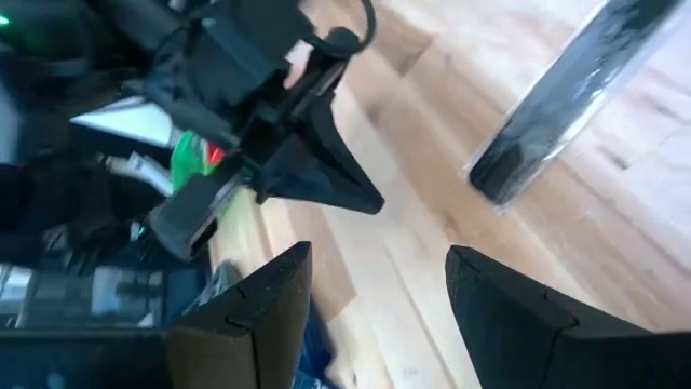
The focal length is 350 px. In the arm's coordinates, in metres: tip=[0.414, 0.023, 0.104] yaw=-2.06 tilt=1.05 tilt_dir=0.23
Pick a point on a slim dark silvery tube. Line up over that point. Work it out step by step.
Slim dark silvery tube: pixel (559, 104)
Spot straight below the gripper: (535, 282)
Gap right in the image ≈ 0.030 m
Gap up in the image ≈ 0.091 m
Image right, in the arm's axes = (cos(yaw), sin(yaw)) = (cos(-2.06), sin(-2.06)) = (-0.470, -0.883)
Image up, in the arm's axes = (-sin(yaw), cos(yaw)) = (0.883, -0.470)
Move = gap right * image right + gap up * image up = 0.030 * (-0.470, -0.883) + 0.091 * (0.883, -0.470) = (0.066, -0.069) m
Target = tip + move = (0.414, 0.023) + (0.066, -0.069) = (0.480, -0.046) m
Length of the move = sqrt(0.066^2 + (-0.069)^2) = 0.095 m
Lined up before the move (within 0.02 m)? 0.095 >= 0.02, so no
